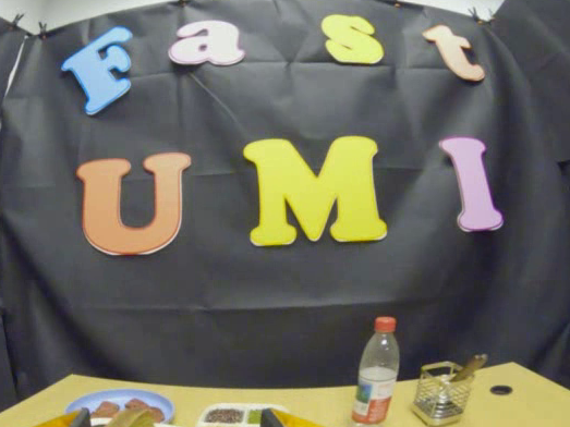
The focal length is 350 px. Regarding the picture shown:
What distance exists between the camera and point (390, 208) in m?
0.911

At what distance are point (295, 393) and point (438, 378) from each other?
0.326 m

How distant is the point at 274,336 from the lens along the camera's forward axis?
0.818 metres

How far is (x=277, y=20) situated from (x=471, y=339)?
4.093 ft

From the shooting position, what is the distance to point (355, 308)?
33.31 inches

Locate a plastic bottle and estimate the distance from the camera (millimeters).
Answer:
(376, 378), 469 millimeters

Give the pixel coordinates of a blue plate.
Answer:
(120, 400)

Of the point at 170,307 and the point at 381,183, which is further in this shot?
the point at 381,183

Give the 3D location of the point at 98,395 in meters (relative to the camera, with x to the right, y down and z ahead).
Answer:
(-0.340, 0.402, 0.515)

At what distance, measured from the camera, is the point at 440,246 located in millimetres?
886

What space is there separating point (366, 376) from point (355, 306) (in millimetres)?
373

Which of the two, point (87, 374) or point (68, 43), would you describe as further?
point (68, 43)

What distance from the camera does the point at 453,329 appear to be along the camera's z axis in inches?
33.78

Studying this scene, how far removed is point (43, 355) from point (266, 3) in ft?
4.855

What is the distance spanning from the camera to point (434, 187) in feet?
3.006

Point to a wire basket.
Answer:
(445,391)

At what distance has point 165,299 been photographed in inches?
32.01

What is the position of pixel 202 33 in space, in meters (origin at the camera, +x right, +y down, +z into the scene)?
(-0.214, -0.685, 0.980)

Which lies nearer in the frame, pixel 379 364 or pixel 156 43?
pixel 379 364

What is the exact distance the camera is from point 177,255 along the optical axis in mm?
844
